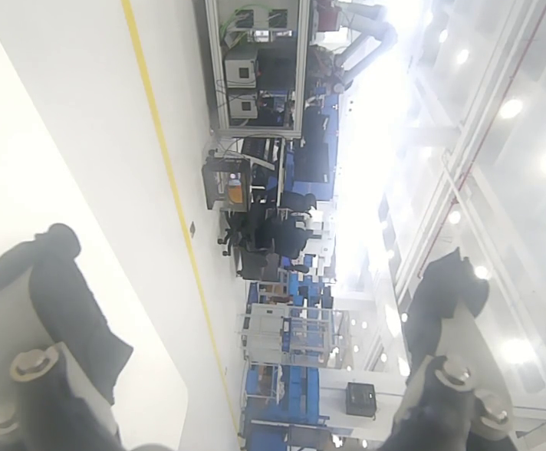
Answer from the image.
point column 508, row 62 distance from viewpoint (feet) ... 16
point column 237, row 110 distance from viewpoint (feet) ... 11
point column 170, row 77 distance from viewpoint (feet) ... 8
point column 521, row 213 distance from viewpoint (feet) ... 15
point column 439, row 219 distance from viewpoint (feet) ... 20
